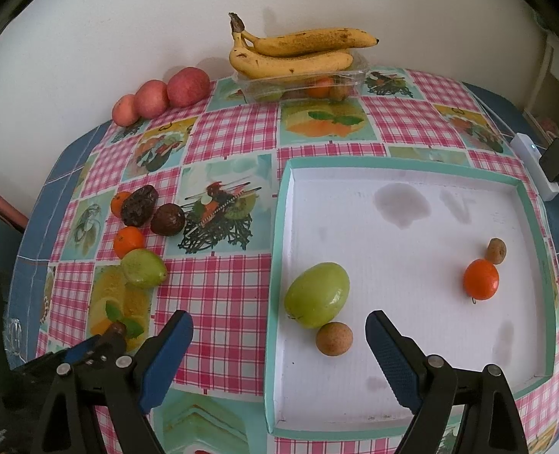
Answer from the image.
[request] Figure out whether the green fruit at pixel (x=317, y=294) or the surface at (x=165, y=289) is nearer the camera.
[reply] The green fruit at pixel (x=317, y=294).
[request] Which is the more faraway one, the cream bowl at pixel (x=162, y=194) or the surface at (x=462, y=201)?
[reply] Not visible.
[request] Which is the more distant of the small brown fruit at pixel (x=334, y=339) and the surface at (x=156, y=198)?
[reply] The surface at (x=156, y=198).
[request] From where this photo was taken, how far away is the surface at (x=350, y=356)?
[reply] 15.5 cm.
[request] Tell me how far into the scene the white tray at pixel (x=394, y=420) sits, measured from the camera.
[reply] 12.2 cm.
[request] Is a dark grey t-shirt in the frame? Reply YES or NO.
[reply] NO.
